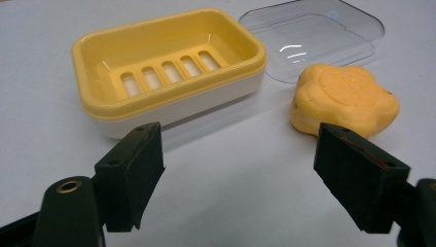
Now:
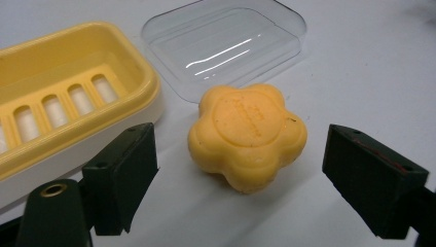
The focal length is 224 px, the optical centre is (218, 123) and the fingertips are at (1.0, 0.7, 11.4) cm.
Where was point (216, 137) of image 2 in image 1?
[324, 97]
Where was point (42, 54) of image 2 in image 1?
[169, 28]
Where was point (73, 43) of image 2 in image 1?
[191, 23]
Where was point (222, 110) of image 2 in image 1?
[327, 79]
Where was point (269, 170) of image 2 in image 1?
[371, 126]
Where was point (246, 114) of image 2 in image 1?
[347, 84]
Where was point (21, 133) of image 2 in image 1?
[146, 85]
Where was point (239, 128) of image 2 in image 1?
[343, 92]
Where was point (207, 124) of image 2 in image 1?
[314, 87]
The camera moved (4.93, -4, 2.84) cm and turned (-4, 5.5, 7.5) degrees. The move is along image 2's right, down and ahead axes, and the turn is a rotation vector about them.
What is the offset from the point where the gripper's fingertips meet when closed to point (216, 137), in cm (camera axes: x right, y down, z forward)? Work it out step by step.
Match in image 1: (324, 97)
Lens distortion: small
With the camera's turn undone = (324, 97) rotated by (4, -5.5, -7.5) degrees = (295, 70)
Parallax in x = 295 - 216 = 79 px
Pixels from centre = 295 - 218 = 77 px
Depth = (focal length · move right - pixels from centre · move ahead) / parallax = (224 · 4.93 - 77 · 2.84) / 79 = (1104.32 - 218.68) / 79 = 885.64 / 79 = 11.2 cm
Right of the camera = (x - centre x) · depth / focal length = (216 - 218) · 11.2 / 224 = -0.1 cm
Down from the camera = (y - centre y) · depth / focal length = (137 - 123) · 11.2 / 224 = 0.7 cm
From the fingertips = (right, down, depth) - fingertips = (-0.1, 0.7, 11.2) - (1.0, 0.7, 11.4) = (-1.1, 0.0, -0.2) cm
Would closing now pinch that exact spot? yes
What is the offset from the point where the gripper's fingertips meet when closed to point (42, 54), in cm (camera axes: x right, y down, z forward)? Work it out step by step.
Match in image 1: (169, 28)
Lens distortion: small
With the camera's turn undone = (169, 28) rotated by (4, -5.5, -7.5) degrees = (130, 15)
Parallax in x = 130 - 42 = 88 px
Pixels from centre = 130 - 218 = -88 px
Depth = (focal length · move right - pixels from centre · move ahead) / parallax = (224 · 4.93 - (-88) · 2.84) / 88 = (1104.32 - (-249.92)) / 88 = 1354.24 / 88 = 15.4 cm
Right of the camera = (x - centre x) · depth / focal length = (42 - 218) · 15.4 / 224 = -12.1 cm
Down from the camera = (y - centre y) · depth / focal length = (54 - 123) · 15.4 / 224 = -4.7 cm
From the fingertips = (right, down, depth) - fingertips = (-12.1, -4.7, 15.4) - (1.0, 0.7, 11.4) = (-13.1, -5.4, 4.0) cm
Would closing now pinch that exact spot? no
